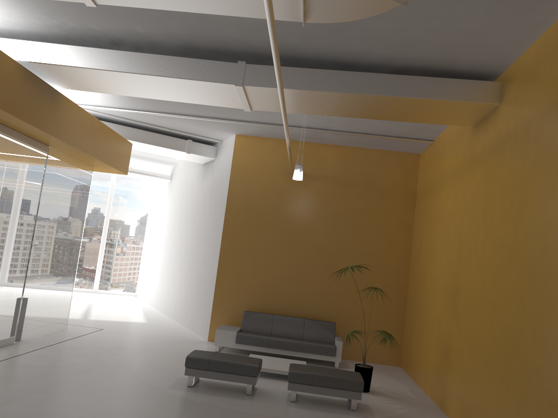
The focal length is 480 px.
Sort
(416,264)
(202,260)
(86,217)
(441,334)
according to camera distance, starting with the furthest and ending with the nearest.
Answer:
(86,217), (202,260), (416,264), (441,334)

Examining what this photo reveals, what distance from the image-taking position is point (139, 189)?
17.6m

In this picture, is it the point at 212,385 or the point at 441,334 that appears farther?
the point at 441,334

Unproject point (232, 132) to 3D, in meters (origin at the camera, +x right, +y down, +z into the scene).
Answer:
(-1.02, -1.67, 10.55)

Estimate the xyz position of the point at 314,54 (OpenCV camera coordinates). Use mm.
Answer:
(456, -1982, 6178)

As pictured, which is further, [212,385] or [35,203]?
[35,203]

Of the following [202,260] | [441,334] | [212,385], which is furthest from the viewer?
[202,260]

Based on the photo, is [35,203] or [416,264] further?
[416,264]

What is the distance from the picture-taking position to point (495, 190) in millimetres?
5853

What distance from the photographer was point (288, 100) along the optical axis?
663cm

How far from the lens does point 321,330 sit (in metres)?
9.65

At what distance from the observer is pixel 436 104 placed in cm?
624

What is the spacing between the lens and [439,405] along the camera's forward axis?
7.07 metres

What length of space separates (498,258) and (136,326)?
8.12 m

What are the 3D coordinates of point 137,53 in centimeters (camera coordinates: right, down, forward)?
(-187, -205, 636)

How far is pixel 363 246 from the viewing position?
1024 centimetres

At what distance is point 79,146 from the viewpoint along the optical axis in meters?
8.21

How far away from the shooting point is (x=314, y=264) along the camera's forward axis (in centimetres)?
1025

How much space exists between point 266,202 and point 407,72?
4826 millimetres

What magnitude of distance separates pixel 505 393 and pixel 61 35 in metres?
6.96

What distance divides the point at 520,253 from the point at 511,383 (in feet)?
4.28

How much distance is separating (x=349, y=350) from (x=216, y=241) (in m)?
3.64

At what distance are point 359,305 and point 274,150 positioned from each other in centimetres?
378
